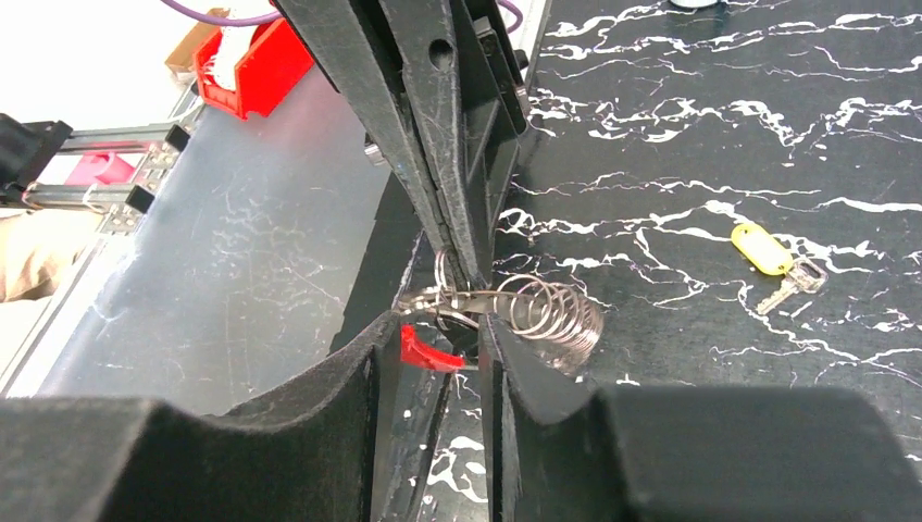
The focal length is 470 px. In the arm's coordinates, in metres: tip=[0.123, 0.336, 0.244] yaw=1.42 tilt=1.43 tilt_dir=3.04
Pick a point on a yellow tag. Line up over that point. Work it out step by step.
Yellow tag: pixel (760, 247)
Spot straight below the gripper: (550, 447)
Error right in the picture ≈ 0.171 m
Error up in the picture ≈ 0.124 m
Picture right, in the arm's axes = (cos(yaw), sin(yaw)) = (cos(1.42), sin(1.42)) = (0.150, 0.989)
Picture up, in the arm's axes = (-sin(yaw), cos(yaw)) = (-0.989, 0.150)
Move = error right × picture right + error up × picture up = 0.171 × (0.150, 0.989) + 0.124 × (-0.989, 0.150) = (-0.097, 0.188) m
Goal = tip + move = (0.123, 0.336) + (-0.097, 0.188) = (0.026, 0.524) m
Length of the move = √((-0.097)² + 0.188²) = 0.212 m
Lined up before moving (within 0.02 m)? 0.212 ≥ 0.02, so no
